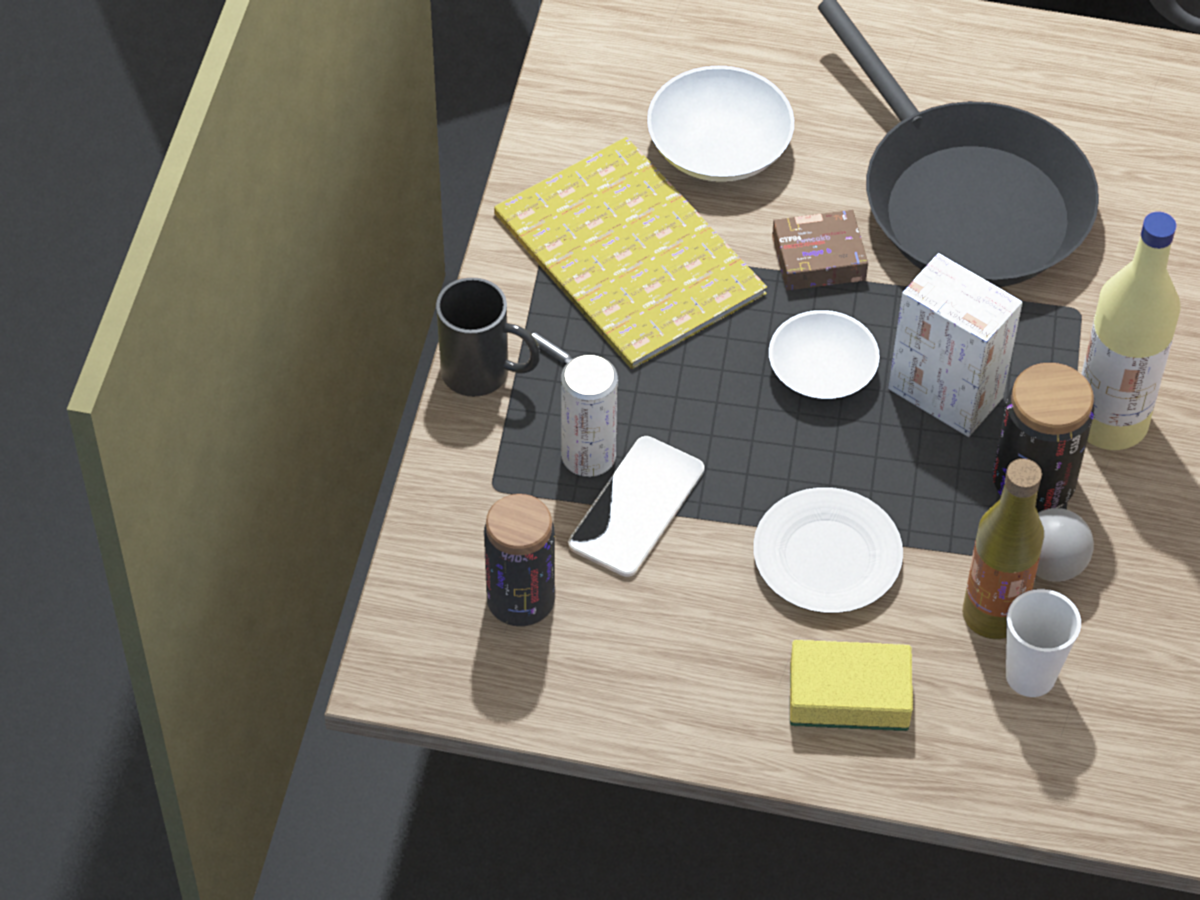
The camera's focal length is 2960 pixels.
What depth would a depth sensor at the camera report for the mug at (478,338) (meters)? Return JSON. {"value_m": 2.87}
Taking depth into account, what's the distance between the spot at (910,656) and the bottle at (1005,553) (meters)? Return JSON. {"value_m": 0.14}
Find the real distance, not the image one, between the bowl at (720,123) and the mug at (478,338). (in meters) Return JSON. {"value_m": 0.45}
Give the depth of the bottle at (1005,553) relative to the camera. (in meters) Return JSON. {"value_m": 2.67}
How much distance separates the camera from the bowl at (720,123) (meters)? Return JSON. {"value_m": 3.15}
